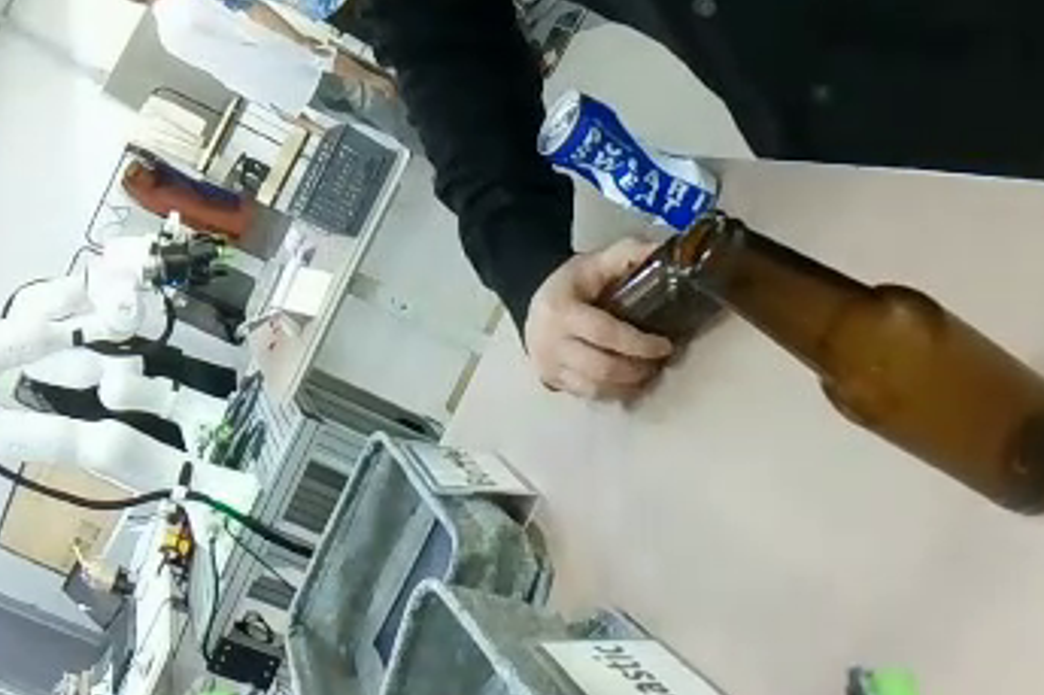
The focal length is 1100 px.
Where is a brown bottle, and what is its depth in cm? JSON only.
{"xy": [899, 362], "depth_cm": 37.6}
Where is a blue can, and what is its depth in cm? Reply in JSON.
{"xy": [581, 141], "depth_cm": 75.1}
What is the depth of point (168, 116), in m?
5.48
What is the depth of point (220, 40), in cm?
432.1
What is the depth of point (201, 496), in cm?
226.7
